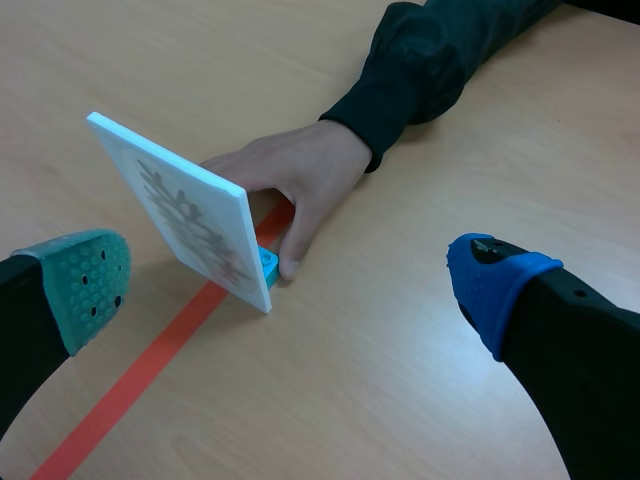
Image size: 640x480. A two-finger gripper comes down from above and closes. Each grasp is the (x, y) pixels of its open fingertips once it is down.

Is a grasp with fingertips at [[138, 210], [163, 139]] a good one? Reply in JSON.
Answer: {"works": true}

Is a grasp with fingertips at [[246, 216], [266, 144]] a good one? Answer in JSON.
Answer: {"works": false, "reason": "finger_hits_object"}

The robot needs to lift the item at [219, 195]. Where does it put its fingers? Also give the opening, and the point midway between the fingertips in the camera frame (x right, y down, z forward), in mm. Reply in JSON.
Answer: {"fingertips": [[138, 228], [207, 150]], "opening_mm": 56, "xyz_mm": [-79, -26, 203]}

